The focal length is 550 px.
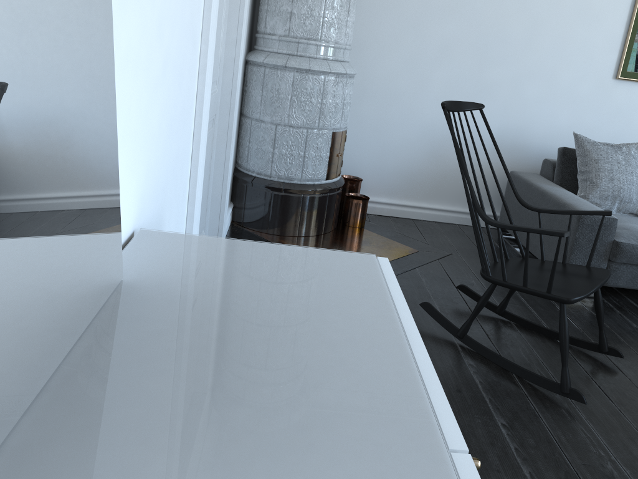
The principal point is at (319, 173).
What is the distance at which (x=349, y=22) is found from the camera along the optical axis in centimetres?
332

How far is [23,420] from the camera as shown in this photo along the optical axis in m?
8.20

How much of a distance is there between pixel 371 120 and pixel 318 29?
96 centimetres

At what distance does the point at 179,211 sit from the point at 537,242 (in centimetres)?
247

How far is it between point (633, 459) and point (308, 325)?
8125 mm

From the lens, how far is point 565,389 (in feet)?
6.69

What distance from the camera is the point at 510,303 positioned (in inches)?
113

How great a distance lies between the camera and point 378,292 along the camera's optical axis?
9.68m

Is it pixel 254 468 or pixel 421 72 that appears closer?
pixel 421 72

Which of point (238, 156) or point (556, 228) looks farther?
point (238, 156)

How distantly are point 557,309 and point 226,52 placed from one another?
2164 millimetres

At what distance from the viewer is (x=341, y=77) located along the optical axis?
3300 millimetres

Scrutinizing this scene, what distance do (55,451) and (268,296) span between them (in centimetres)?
394

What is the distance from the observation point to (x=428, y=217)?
412cm

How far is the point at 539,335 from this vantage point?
2552 millimetres

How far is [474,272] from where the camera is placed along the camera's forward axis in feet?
10.6

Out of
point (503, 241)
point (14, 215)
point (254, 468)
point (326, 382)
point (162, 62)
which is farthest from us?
point (326, 382)

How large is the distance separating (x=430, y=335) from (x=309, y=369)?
7390 millimetres

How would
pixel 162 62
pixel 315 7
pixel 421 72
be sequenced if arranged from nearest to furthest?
pixel 162 62 → pixel 315 7 → pixel 421 72

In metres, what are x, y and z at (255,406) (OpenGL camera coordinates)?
(-1.04, -3.81, -9.02)

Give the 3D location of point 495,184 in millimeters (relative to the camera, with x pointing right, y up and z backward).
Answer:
(1316, -81, -4102)

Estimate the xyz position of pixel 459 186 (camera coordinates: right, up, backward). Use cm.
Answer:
(105, -9, -409)

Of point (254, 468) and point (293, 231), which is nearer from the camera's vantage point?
point (293, 231)
